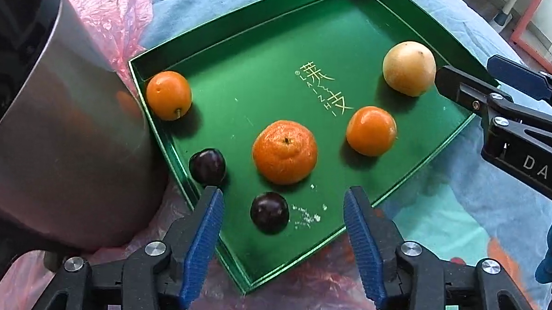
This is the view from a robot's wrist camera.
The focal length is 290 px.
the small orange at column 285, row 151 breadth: 4.4 centimeters
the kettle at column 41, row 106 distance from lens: 8.9 centimeters
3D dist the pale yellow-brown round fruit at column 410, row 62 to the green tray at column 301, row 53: 10.6 centimeters
